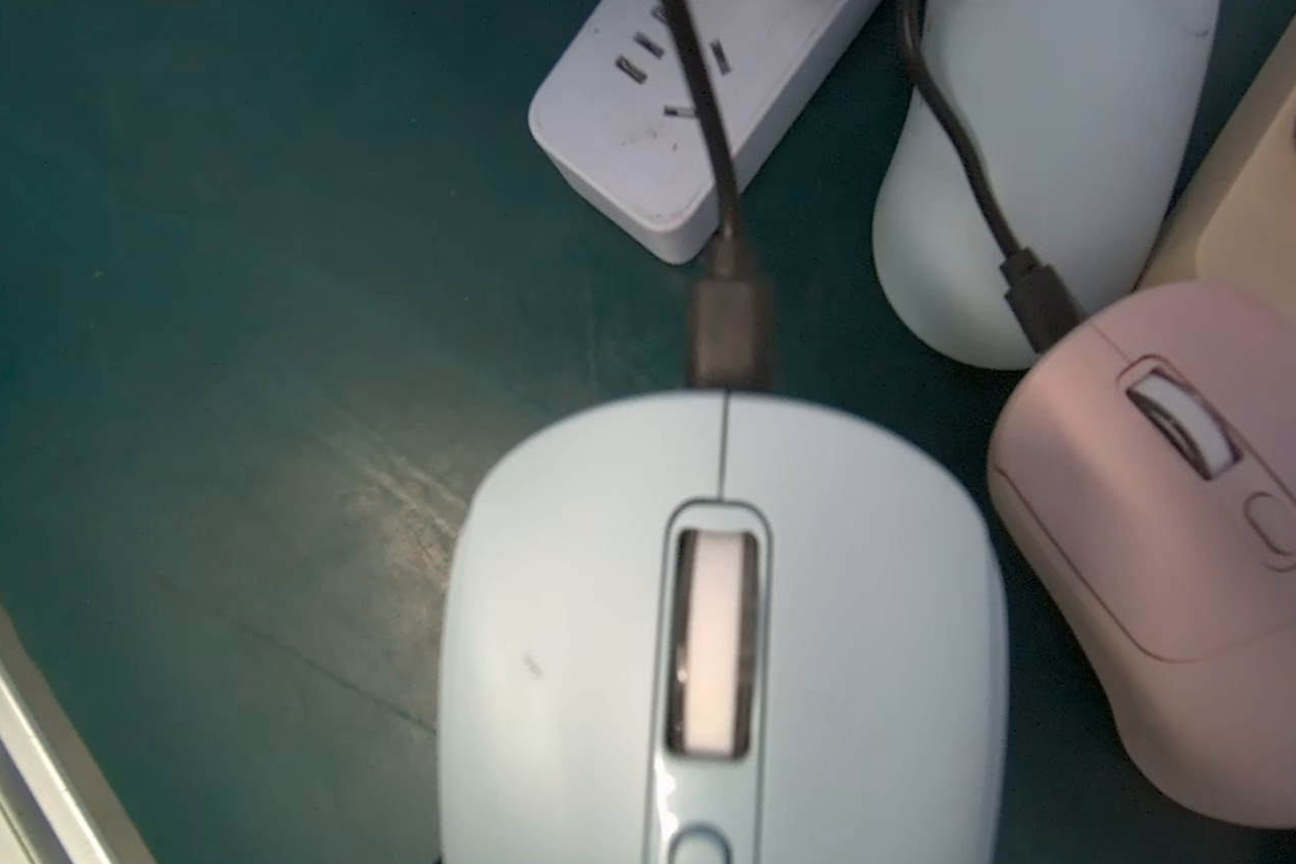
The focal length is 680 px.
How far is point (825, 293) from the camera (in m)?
0.171
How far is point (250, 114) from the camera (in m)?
0.187
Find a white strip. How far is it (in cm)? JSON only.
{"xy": [643, 131], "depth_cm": 15.1}
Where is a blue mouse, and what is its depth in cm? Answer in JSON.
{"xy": [719, 648], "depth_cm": 6.5}
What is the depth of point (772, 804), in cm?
6.4
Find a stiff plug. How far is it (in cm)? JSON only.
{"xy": [729, 334], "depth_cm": 8.5}
